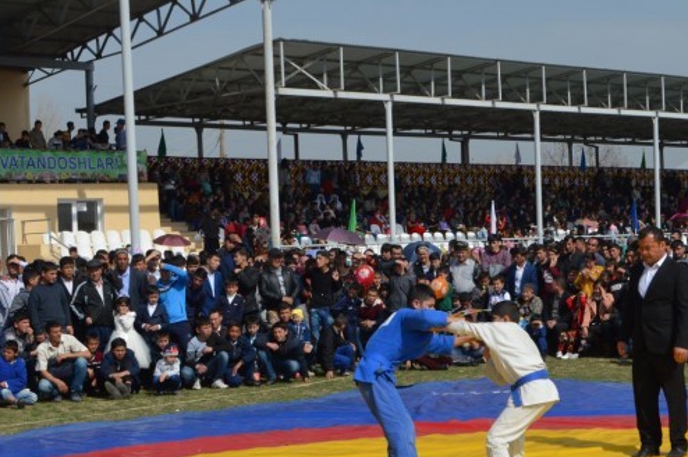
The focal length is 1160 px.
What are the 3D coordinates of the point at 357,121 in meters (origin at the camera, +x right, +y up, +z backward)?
(0.42, 3.31, -36.27)

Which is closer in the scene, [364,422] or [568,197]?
[364,422]

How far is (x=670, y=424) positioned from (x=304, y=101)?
81.4 ft

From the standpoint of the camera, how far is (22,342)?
45.0ft

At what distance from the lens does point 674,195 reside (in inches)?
1733

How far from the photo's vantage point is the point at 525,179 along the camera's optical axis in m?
39.3

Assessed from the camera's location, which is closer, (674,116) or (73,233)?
(73,233)

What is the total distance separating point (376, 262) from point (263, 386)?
11.8ft

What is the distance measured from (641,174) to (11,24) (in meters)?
24.1

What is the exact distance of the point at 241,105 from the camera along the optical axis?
33534 mm

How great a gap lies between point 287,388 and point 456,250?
4.11m

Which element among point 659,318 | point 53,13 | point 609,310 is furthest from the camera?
point 53,13

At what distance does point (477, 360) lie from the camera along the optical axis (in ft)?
51.2

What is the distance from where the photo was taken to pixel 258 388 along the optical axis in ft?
45.8

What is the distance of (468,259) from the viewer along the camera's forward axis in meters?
16.8

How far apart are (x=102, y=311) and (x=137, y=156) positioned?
1202 cm

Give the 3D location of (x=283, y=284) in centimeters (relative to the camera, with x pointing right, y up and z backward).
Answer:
(-78, -73, -1514)

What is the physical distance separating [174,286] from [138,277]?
1.62ft

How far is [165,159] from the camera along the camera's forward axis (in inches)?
1238

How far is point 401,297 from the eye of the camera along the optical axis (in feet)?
49.7

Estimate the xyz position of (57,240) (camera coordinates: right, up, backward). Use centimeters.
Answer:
(-570, -24, -2356)

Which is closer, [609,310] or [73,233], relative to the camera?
[609,310]

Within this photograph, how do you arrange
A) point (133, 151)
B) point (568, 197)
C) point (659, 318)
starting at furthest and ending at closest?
point (568, 197), point (133, 151), point (659, 318)
